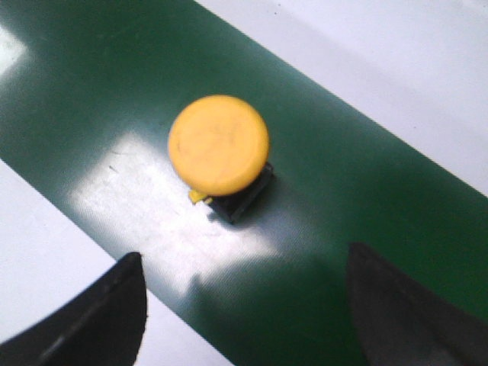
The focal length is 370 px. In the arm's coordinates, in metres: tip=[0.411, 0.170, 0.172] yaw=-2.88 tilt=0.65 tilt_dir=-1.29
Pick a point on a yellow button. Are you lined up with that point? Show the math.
Yellow button: at (219, 139)
Where the gripper would land if it went straight down: (252, 281)
Offset right in the picture ≈ -0.010 m
Offset up in the picture ≈ 0.047 m
Picture right, in the arm's axes = (cos(yaw), sin(yaw)) = (cos(-2.88), sin(-2.88)) = (-0.966, -0.259)
Picture up, in the arm's axes = (-sin(yaw), cos(yaw)) = (0.259, -0.966)
Move = offset right × picture right + offset up × picture up = -0.010 × (-0.966, -0.259) + 0.047 × (0.259, -0.966) = (0.022, -0.043) m
Goal = tip + move = (0.411, 0.170) + (0.022, -0.043) = (0.433, 0.127) m
Distance to move = √(0.022² + (-0.043)²) = 0.048 m
Lined up (within 0.02 m)? 0.048 ≥ 0.02, so no
